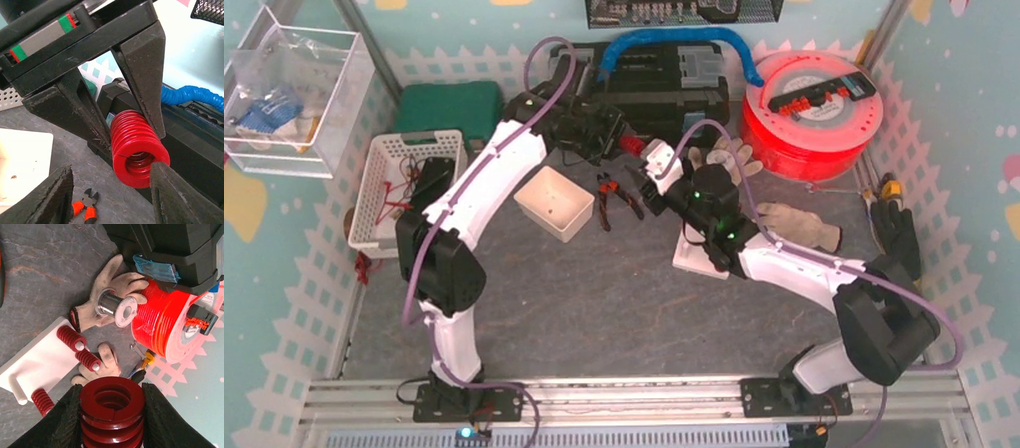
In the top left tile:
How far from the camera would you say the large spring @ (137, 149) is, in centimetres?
approx. 9.1 centimetres
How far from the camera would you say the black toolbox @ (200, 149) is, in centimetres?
approx. 26.5 centimetres
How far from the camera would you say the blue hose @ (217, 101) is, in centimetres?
approx. 36.5 centimetres
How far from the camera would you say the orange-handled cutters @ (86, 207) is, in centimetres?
approx. 31.2 centimetres
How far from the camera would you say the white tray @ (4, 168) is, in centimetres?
approx. 34.2 centimetres
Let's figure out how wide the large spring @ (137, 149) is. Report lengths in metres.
approx. 0.029 metres
